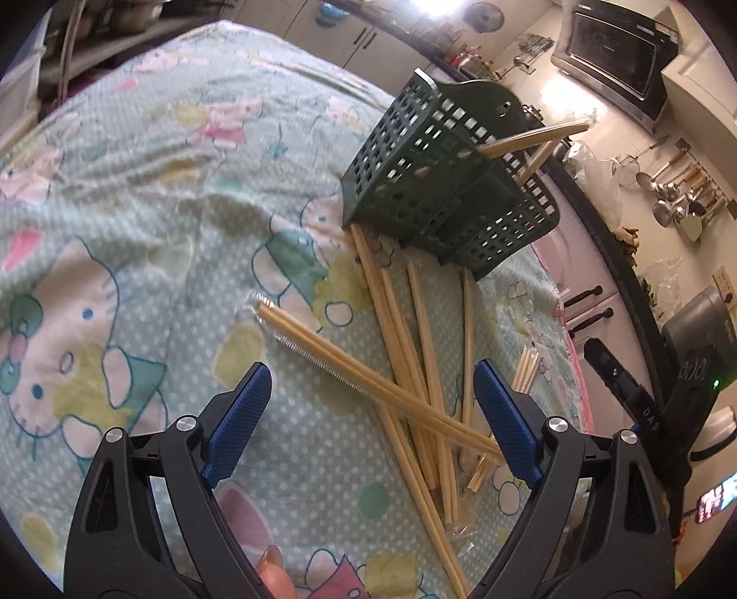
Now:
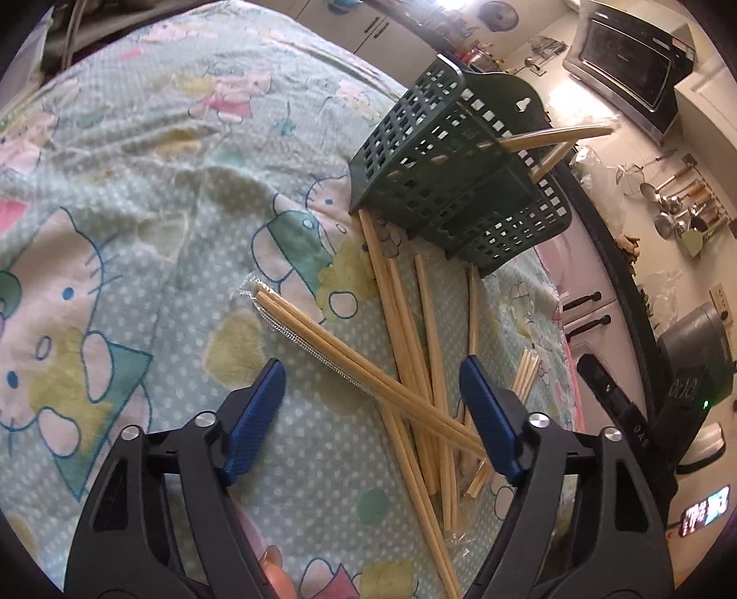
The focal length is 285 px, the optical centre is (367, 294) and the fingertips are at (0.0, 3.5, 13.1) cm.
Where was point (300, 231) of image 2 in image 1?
[295, 249]
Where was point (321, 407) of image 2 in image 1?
[321, 407]
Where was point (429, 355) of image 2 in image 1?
[423, 357]
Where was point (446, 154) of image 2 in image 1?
[428, 166]
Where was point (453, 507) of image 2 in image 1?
[453, 501]
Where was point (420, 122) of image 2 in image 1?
[402, 137]
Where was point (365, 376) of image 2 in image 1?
[361, 379]
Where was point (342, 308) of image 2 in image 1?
[338, 317]
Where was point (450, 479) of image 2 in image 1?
[449, 475]
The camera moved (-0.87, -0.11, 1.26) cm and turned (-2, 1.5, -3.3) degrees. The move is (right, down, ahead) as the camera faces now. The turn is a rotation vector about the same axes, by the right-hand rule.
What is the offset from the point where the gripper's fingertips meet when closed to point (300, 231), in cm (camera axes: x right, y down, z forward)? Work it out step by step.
Same point in image 1: (295, 249)
Lens distortion: small
Corrected for the turn = (295, 249) rotated by (2, -1.5, 3.3) degrees = (290, 234)
Disparity in x = 290 - 300 = -10 px
Pixels from centre = 290 - 367 = -77 px
Depth = (focal length * move right - pixels from centre * move ahead) / disparity = (285 * (-0.87) - (-77) * 1.26) / (-10) = (-247.95 - (-97.02)) / (-10) = -150.93 / (-10) = 15.1 cm
Right of the camera: about -3.7 cm
Down from the camera: about -3.4 cm
From the fingertips = (right, down, depth) - fingertips = (-3.7, -3.4, 15.1) - (0.0, 3.5, 13.1) = (-3.7, -6.9, 2.0) cm
Between the fingers? no
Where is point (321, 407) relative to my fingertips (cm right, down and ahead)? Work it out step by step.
Same point in image 1: (321, 407)
Lens distortion: too large to triangulate
Depth by eye: about 12.2 cm
Right of the camera: about -2.1 cm
Down from the camera: about 5.2 cm
From the fingertips = (right, down, depth) - fingertips = (-2.1, 5.2, 12.2) - (0.0, 3.5, 13.1) = (-2.1, 1.7, -0.9) cm
Between the fingers? maybe
